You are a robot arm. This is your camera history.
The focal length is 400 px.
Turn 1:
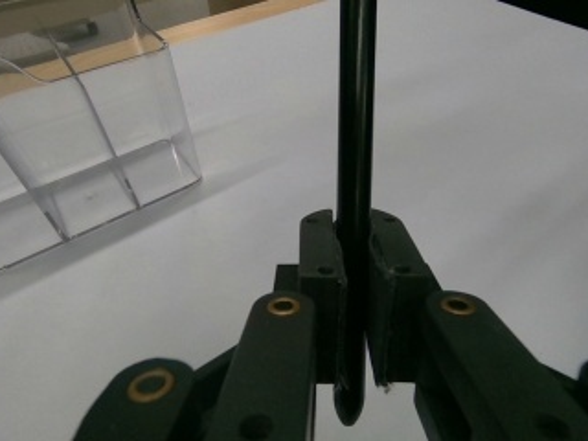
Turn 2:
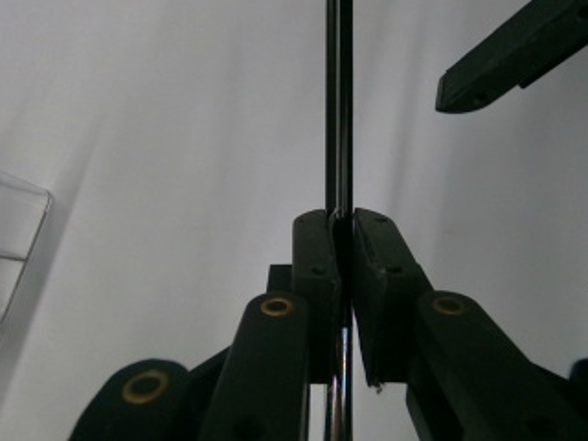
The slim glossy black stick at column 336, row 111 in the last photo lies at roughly 9 cm from the camera.
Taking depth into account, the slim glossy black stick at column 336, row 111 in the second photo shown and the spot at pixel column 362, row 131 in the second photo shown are 14 cm apart.
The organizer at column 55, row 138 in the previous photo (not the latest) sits 18 cm from the camera.
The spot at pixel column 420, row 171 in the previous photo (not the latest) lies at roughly 25 cm from the camera.
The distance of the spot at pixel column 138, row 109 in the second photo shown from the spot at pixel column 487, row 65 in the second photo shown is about 21 cm.
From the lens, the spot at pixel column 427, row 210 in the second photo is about 21 cm away.
